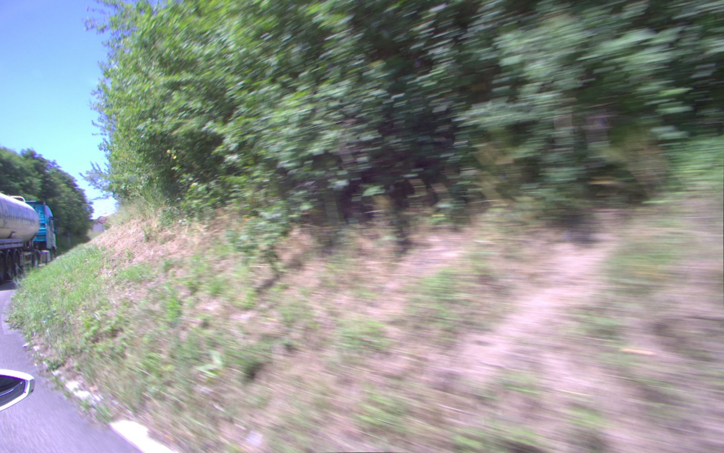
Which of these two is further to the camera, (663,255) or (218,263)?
(218,263)

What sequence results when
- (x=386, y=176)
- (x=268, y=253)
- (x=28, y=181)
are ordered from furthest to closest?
(x=28, y=181), (x=386, y=176), (x=268, y=253)

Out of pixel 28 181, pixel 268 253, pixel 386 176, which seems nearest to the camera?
pixel 268 253

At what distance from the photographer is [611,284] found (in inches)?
78.5

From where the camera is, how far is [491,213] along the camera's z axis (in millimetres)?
3171

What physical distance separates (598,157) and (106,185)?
18344 millimetres

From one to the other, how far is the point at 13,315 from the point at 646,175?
10.1 meters

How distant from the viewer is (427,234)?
11.2 ft

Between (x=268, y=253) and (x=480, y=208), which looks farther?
(x=268, y=253)

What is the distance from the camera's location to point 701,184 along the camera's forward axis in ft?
8.06

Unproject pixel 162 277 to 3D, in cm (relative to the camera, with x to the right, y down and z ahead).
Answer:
(-286, 61, 529)

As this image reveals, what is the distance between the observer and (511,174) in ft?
10.6

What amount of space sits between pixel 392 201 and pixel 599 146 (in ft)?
6.17

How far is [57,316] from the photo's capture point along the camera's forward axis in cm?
524

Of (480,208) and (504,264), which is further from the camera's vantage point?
(480,208)

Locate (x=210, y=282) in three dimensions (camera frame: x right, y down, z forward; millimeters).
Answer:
(-1719, 528, 4186)

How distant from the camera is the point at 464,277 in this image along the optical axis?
8.65 ft

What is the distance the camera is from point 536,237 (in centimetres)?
277

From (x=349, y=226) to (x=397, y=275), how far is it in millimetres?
800

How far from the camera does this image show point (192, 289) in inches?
170

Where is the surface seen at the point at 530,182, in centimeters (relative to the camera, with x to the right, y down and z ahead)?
(144, -42, 317)

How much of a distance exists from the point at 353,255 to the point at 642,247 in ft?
7.17

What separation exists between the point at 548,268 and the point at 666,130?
1.62 metres
